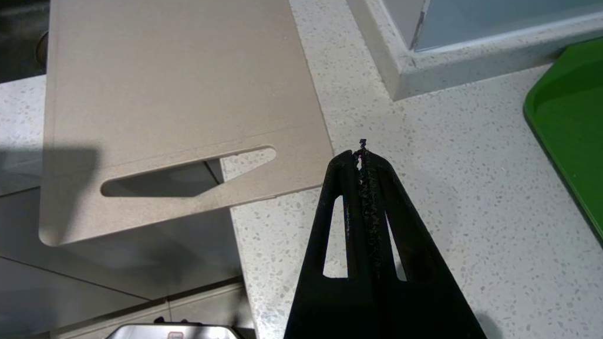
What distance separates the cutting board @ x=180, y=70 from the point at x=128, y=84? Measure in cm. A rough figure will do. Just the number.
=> 5
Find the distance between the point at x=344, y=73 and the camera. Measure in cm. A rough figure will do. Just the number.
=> 37
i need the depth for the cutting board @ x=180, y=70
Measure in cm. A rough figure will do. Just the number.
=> 35
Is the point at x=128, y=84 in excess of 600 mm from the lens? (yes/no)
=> No.
